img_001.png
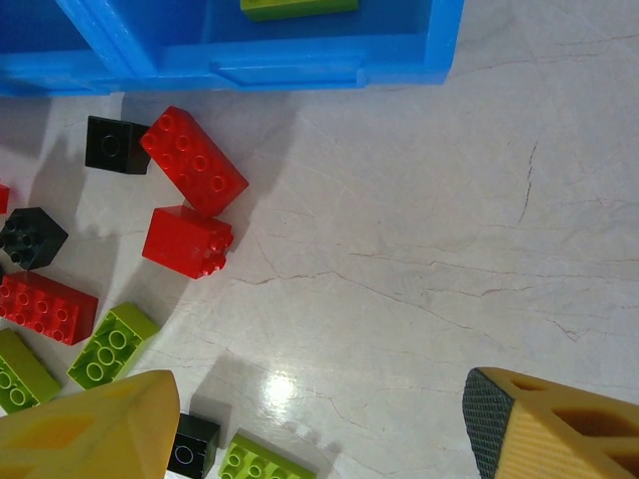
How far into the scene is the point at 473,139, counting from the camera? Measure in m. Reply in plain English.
Its depth is about 0.224 m.
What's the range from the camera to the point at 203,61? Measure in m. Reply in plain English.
0.192 m from the camera.
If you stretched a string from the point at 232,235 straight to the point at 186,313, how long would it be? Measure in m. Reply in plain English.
Around 0.068 m.
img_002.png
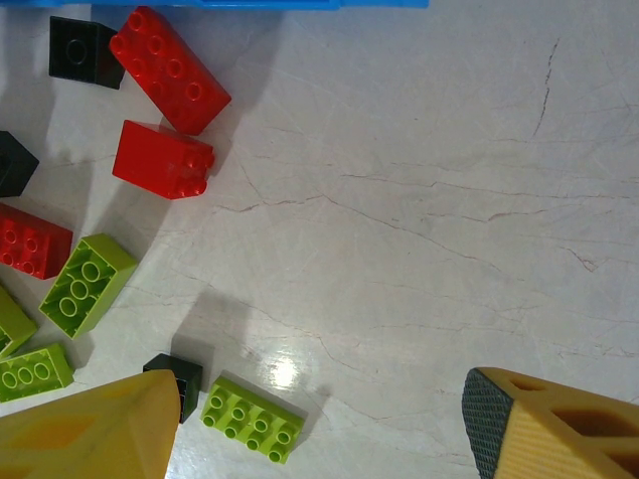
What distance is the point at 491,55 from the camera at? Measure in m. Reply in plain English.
About 0.196 m from the camera.
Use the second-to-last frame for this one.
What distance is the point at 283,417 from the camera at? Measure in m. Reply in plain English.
Roughly 0.271 m.
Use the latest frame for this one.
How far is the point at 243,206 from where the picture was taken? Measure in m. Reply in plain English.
0.237 m or so.
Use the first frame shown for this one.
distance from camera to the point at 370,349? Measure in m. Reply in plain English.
The point at 370,349 sits about 0.252 m away.
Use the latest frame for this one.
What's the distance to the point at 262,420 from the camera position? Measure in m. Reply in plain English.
About 0.245 m.
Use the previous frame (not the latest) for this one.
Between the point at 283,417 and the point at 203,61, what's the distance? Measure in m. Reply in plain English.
About 0.226 m apart.
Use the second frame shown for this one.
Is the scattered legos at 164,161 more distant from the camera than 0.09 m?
Yep.
